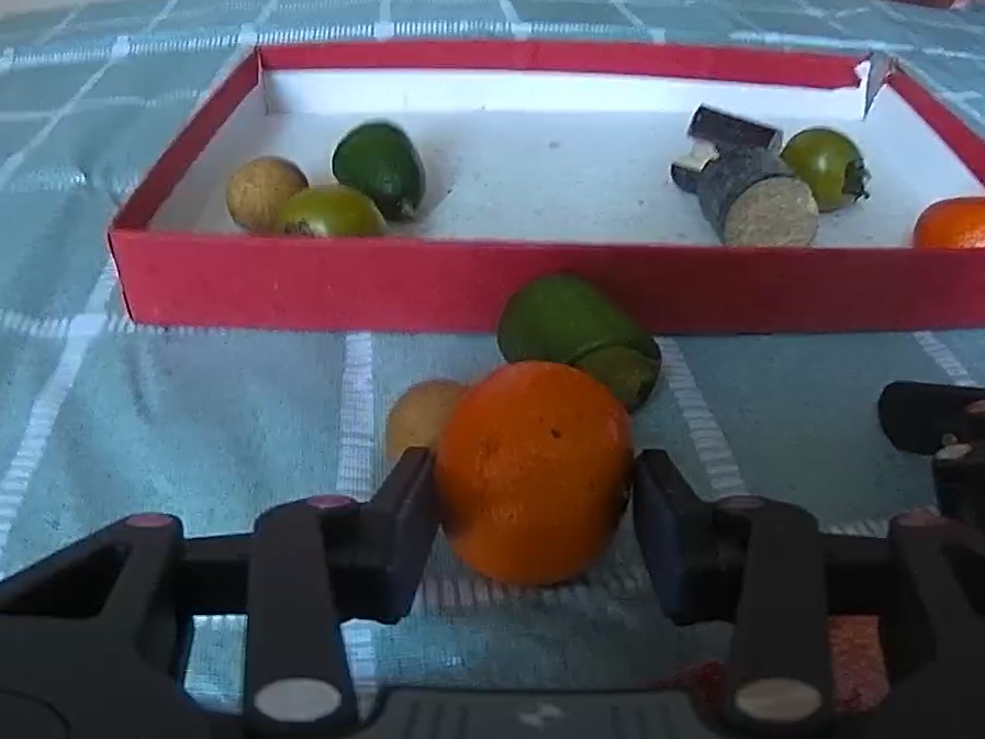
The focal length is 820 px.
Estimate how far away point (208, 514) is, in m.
0.17
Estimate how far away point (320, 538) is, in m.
0.09
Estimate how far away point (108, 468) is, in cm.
18.1
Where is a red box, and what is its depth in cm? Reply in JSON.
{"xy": [613, 99], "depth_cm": 38.9}
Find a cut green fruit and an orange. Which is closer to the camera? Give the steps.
Cut green fruit: pixel (375, 158), depth: about 27.9 cm
Orange: pixel (534, 461), depth: about 13.2 cm
Compare the depths: 13.2 < 27.9
Closer to the camera: orange
